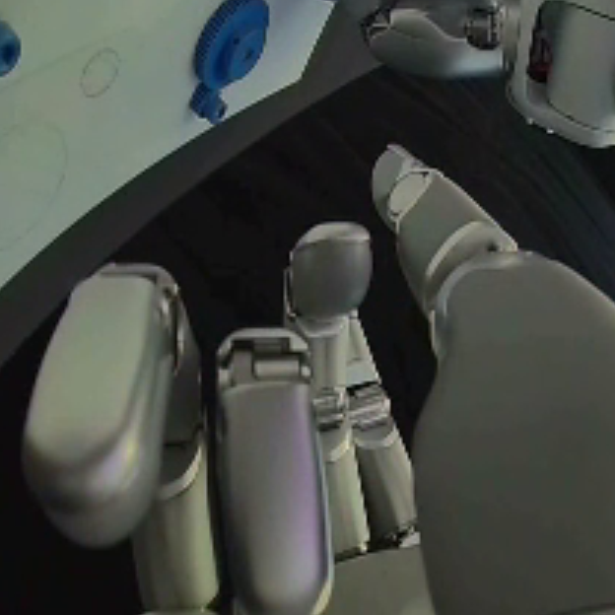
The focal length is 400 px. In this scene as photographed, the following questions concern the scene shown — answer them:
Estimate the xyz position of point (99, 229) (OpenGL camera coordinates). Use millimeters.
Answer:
(-165, 47, -298)

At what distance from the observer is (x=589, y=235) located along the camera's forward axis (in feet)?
5.81

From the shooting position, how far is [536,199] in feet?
5.25

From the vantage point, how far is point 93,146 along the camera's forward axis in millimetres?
223

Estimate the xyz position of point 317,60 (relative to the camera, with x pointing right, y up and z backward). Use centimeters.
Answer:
(0.2, 22.9, -43.8)

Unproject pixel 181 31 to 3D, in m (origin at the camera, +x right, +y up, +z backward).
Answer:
(-0.083, 0.131, -0.223)

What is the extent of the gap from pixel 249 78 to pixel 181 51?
10.5 centimetres

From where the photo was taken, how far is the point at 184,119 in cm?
29.4

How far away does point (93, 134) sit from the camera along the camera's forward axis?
0.22 m

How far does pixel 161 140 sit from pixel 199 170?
0.11m

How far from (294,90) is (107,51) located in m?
0.30

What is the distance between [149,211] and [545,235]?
1662mm

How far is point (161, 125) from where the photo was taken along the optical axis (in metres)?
0.27

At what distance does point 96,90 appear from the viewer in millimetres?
196

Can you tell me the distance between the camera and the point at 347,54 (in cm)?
50.0

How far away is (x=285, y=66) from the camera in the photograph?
37.4 cm

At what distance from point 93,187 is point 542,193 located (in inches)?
76.41
